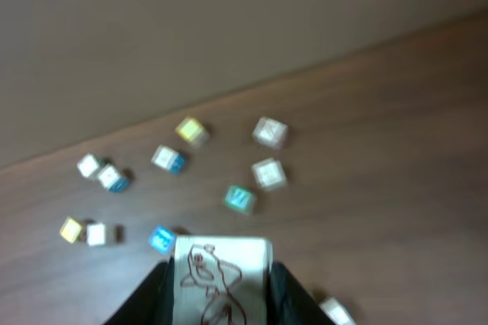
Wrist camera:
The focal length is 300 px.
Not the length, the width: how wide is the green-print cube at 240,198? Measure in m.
I'd say 0.038 metres.
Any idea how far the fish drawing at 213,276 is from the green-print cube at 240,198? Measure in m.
That's roughly 0.327 metres.
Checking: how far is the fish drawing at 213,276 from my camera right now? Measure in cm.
About 8.7 centimetres from the camera.
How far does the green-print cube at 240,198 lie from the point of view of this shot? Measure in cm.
Maybe 41.2 centimetres.
